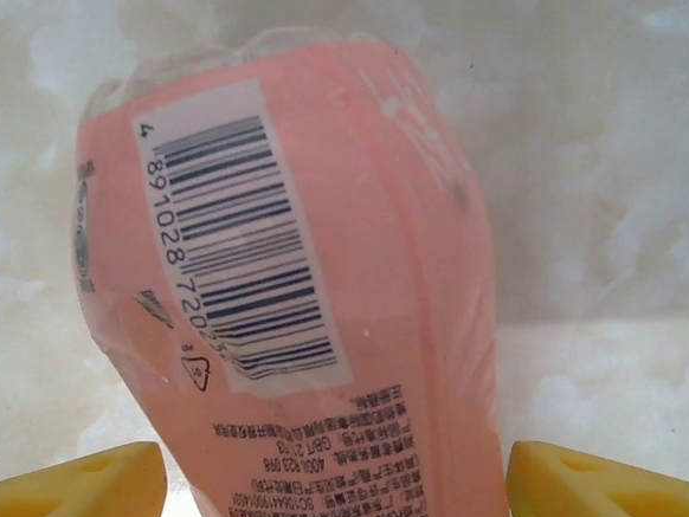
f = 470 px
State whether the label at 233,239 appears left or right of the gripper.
Left

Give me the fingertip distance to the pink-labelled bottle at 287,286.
About 5.4 centimetres

